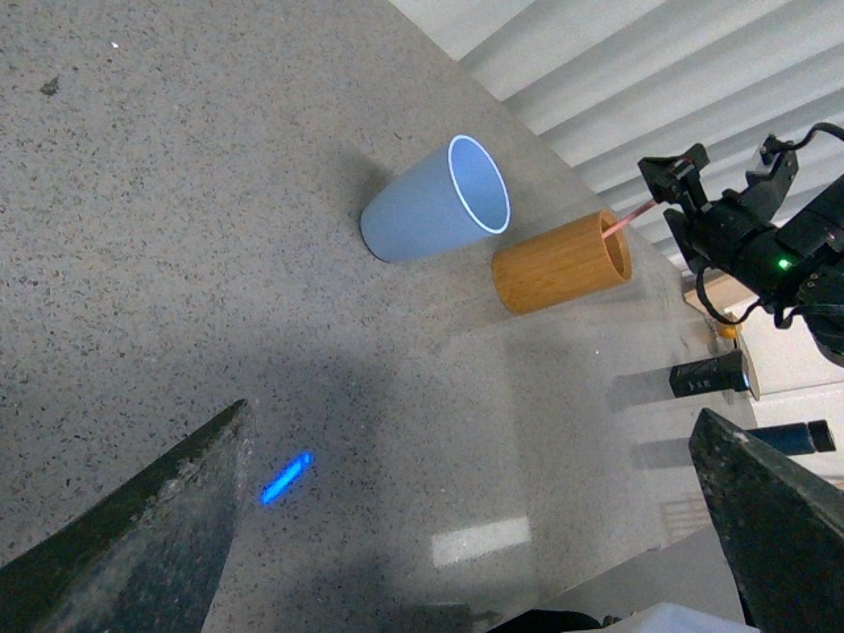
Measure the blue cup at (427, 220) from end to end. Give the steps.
True size ≈ 11.7 cm
Edge pixels: (378, 256), (498, 170)
Size in the image = √((498 - 378)² + (256 - 170)²) = 148 px
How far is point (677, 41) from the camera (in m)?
0.685
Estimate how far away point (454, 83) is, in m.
0.650
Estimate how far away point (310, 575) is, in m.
0.305
